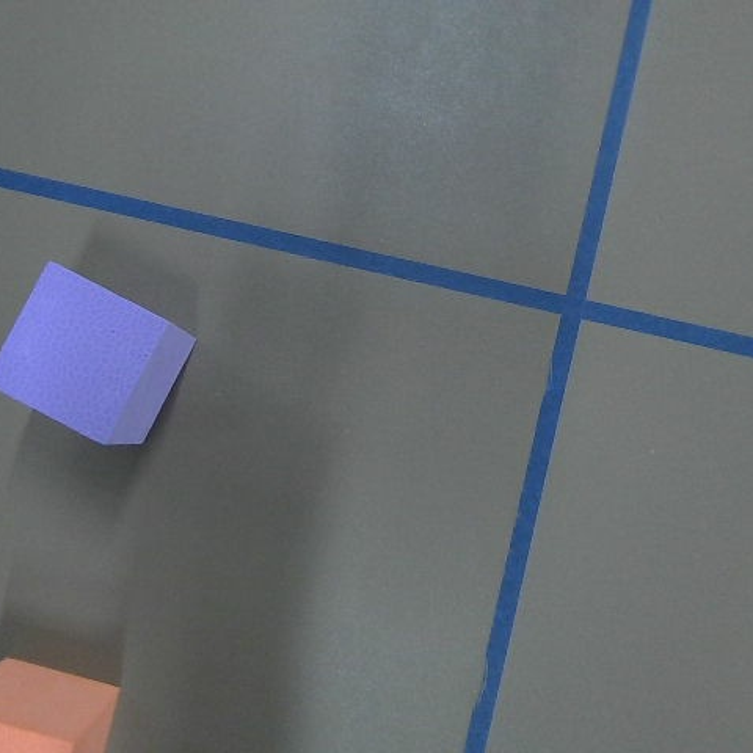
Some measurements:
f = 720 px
The purple block at [87, 356] has a width of 0.08 m.
The image puts the purple block at [87, 356] at a depth of 0.32 m.
Along the camera's viewing axis, the orange block at [24, 706] is 0.32 m out.
